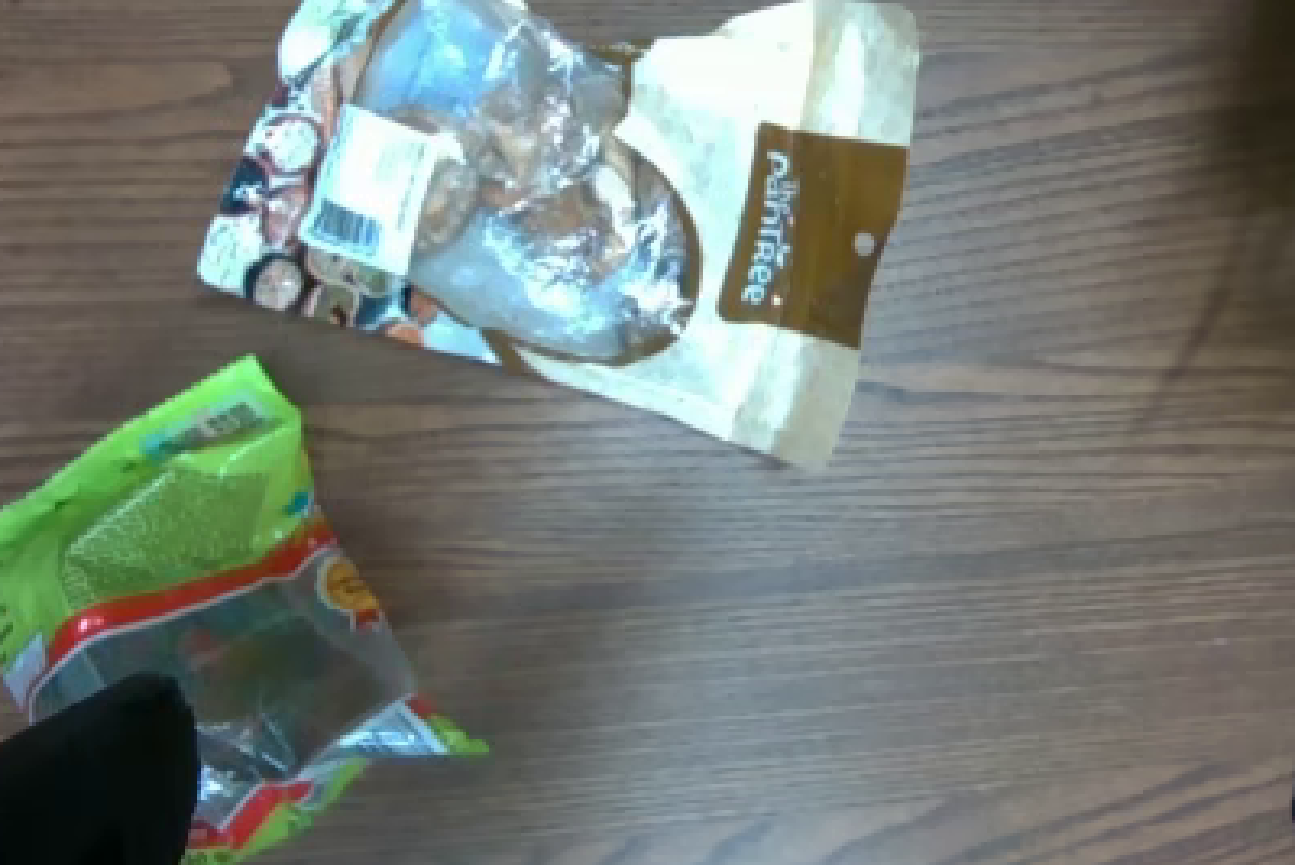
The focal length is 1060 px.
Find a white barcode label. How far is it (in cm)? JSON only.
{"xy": [364, 199], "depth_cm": 34.2}
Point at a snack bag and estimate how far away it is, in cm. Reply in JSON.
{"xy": [594, 218], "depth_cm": 35.6}
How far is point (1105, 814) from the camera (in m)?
0.403
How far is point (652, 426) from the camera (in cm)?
38.4
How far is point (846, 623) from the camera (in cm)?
39.1
